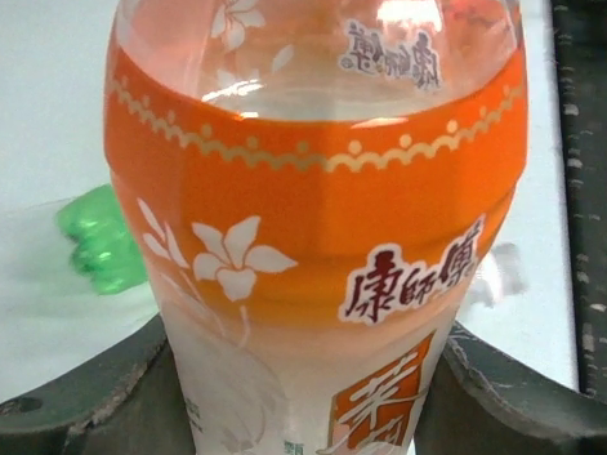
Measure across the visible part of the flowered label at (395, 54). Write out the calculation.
True size ~ 1.1 cm
Opposite edges: (348, 45), (439, 63)
Apparent size = sqrt((439 - 348)**2 + (63 - 45)**2) = 93 px
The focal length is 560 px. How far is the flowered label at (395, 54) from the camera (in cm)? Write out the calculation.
Depth = focal length * true size / apparent size = 560 * 1.1 / 93 = 6.6 cm
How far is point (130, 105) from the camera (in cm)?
6.7
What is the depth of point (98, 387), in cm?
8.2
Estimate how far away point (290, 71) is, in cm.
6.4
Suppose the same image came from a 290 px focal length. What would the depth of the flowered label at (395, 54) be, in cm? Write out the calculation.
Depth = focal length * true size / apparent size = 290 * 1.1 / 93 = 3.4 cm
